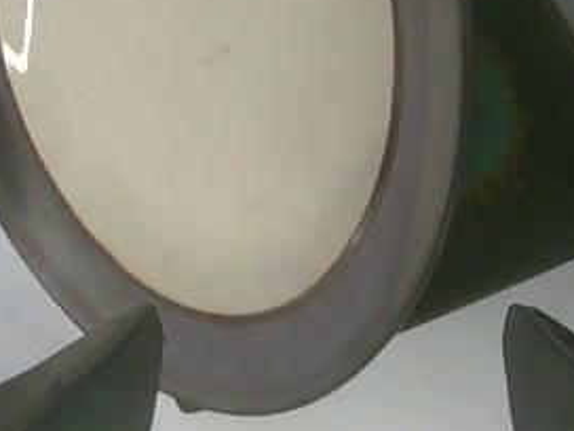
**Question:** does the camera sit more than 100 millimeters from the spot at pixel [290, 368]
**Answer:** yes

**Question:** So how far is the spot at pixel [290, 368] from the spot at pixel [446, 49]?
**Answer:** approximately 101 millimeters

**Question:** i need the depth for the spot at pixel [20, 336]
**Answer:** approximately 450 millimeters

